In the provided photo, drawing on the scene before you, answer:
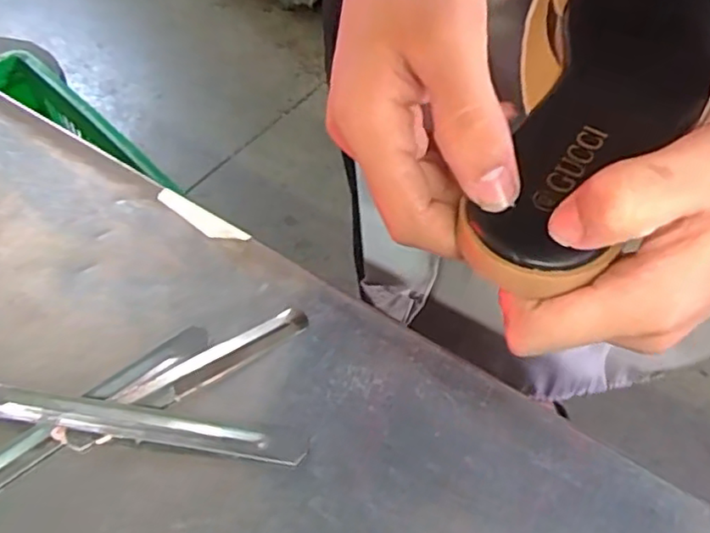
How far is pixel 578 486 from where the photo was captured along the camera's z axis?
20.1cm

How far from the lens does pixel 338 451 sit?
21.1cm

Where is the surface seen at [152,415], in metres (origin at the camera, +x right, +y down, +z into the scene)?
(-0.069, 0.051, 0.220)

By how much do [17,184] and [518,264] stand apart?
227 mm

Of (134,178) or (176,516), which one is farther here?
(134,178)

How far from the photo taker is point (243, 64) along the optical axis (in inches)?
67.81

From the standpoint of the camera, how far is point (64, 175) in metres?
0.297

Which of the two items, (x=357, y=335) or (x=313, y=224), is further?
(x=313, y=224)

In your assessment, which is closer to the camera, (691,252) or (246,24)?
(691,252)

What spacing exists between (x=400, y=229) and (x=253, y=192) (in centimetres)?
116.0

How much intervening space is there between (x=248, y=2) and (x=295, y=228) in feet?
3.042

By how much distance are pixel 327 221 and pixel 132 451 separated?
1.095 meters

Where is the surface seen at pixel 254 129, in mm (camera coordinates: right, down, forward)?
(-233, -321, 1507)

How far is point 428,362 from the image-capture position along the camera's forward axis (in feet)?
0.760

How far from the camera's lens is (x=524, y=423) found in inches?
8.50

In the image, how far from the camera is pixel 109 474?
20.9cm

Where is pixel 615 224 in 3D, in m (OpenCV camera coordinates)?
(0.077, -0.012, 0.184)

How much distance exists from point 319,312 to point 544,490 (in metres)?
0.103

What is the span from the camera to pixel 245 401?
0.224 m

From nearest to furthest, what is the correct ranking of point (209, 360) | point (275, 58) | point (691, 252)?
point (691, 252)
point (209, 360)
point (275, 58)

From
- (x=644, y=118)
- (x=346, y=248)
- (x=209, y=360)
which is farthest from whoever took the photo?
(x=346, y=248)

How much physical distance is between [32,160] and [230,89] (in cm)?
139.1

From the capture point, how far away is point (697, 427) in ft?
3.360
